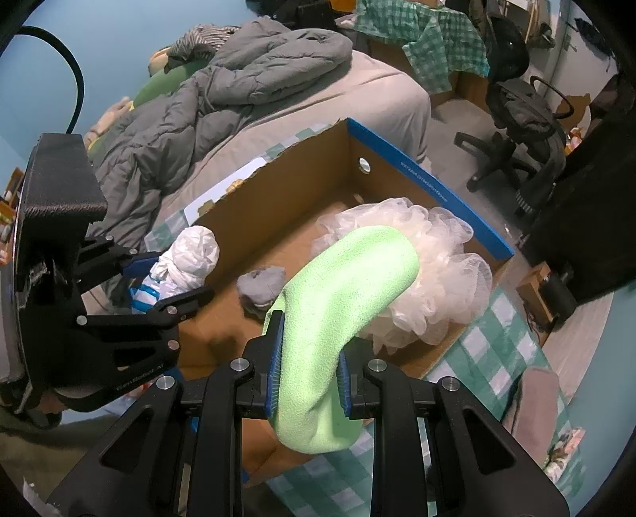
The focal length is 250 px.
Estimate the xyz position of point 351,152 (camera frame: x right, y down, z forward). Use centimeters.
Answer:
(5.4, -13.0, 28.1)

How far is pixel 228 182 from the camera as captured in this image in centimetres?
36.9

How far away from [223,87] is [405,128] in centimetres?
73.1

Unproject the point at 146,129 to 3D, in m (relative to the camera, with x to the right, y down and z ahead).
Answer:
(-0.530, -0.424, 0.598)

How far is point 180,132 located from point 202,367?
0.718 m

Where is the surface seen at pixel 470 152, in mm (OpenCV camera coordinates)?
(969, -632, 1124)

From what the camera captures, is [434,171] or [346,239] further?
[434,171]

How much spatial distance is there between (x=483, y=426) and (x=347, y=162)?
1.005ft

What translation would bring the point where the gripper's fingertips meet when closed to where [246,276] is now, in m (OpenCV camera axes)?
(-0.068, -0.016, 0.135)

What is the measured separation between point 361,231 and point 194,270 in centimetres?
11.6

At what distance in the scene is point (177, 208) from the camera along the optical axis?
0.710 meters

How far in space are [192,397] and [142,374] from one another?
5.7 cm

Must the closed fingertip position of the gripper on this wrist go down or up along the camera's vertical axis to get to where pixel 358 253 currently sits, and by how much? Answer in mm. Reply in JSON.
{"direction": "up", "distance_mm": 39}

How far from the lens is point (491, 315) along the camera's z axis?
0.235 metres

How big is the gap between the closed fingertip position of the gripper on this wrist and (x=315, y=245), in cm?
10.9

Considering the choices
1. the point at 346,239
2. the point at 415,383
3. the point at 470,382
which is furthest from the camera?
the point at 470,382

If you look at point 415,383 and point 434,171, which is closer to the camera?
point 415,383

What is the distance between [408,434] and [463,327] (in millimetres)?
132

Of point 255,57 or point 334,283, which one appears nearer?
point 334,283

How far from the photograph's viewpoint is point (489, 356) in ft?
0.715

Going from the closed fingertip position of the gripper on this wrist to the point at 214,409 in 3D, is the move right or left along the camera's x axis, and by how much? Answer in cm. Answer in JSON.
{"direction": "left", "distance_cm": 2.8}

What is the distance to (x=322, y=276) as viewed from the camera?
0.110 metres

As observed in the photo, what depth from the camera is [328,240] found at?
20.3cm

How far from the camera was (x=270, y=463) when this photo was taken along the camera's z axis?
0.164 meters

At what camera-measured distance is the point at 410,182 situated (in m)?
0.223

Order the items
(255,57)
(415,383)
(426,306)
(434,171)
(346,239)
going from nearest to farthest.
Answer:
1. (415,383)
2. (346,239)
3. (426,306)
4. (255,57)
5. (434,171)

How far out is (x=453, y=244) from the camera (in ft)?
0.537
